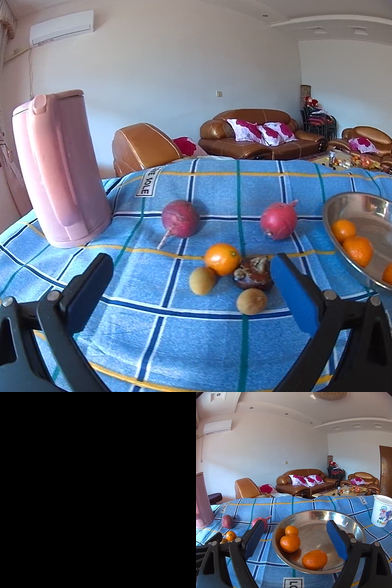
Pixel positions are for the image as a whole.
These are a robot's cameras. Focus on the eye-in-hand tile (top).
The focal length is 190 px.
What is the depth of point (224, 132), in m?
2.321
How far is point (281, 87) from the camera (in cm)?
301.9
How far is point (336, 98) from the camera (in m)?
2.716
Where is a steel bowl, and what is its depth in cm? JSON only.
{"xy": [348, 202], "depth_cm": 24.6}
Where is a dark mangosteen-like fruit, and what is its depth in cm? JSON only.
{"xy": [253, 273], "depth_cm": 16.8}
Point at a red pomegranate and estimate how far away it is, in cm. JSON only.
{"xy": [279, 220], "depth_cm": 21.6}
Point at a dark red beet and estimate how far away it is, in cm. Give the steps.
Pixel: (180, 218)
Opposite edges: (167, 204), (181, 238)
Size in pixels = √((181 − 167)² + (238 − 204)²) = 37 px
True size ≈ 4.8 cm
Distance = focal length × true size / size in pixels = 190 × 4.8 / 37 = 24.6 cm
